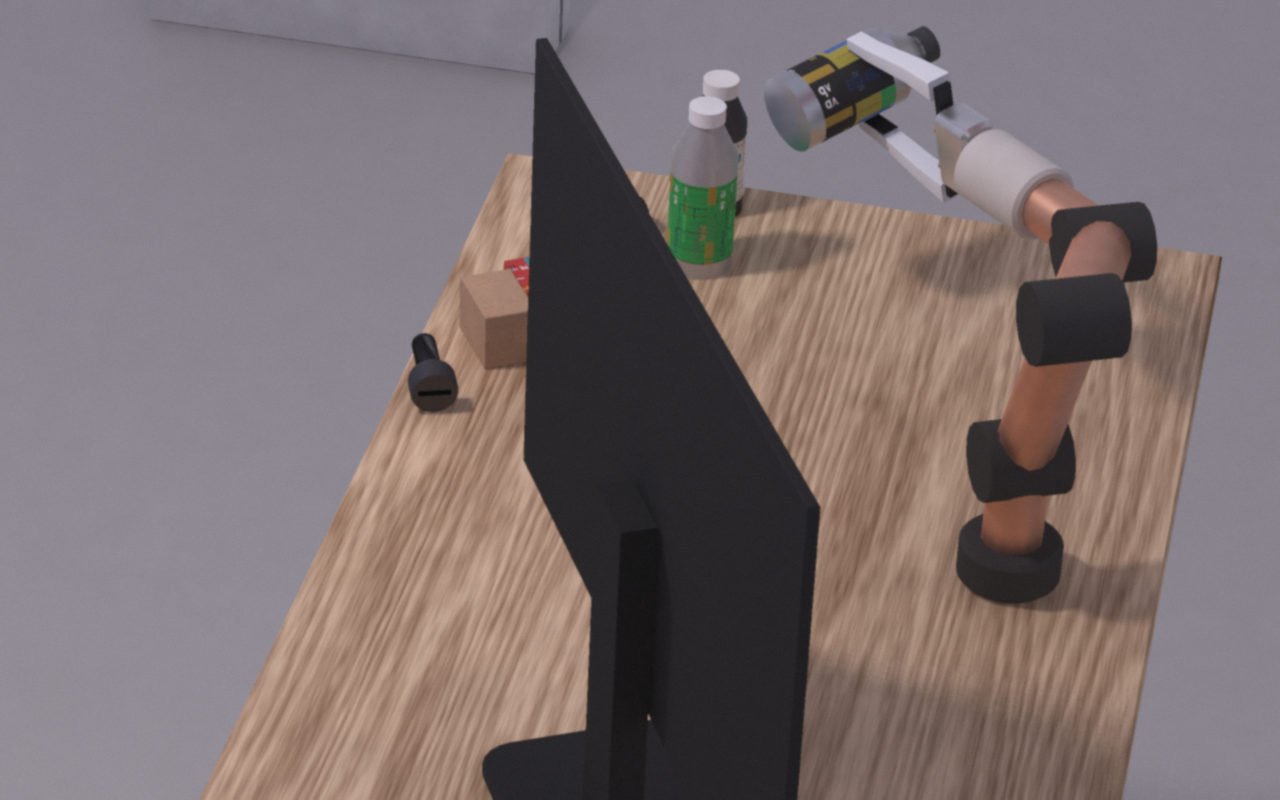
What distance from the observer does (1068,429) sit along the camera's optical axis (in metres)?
3.038

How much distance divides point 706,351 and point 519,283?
0.835 m

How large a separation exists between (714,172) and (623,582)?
76.4 cm

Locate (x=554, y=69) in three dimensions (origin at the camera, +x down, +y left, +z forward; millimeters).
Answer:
(-219, 57, 2769)

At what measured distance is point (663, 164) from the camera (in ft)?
17.639

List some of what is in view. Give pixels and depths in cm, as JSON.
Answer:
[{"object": "bolt", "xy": [431, 376], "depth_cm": 324.2}]

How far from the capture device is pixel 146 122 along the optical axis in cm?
541.2

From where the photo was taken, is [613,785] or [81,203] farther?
[81,203]

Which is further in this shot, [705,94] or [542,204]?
[705,94]

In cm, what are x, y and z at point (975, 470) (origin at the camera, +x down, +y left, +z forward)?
(5.2, -24.6, 305.7)

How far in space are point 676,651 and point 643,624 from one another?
0.046 metres

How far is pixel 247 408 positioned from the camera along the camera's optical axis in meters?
4.877

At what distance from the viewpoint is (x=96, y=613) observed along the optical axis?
4.538 metres

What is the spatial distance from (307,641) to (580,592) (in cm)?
20.8

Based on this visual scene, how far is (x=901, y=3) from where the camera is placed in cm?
576.2

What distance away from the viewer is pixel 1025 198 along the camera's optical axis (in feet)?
10.383

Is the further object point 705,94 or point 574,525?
point 705,94

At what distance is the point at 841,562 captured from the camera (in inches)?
122.80
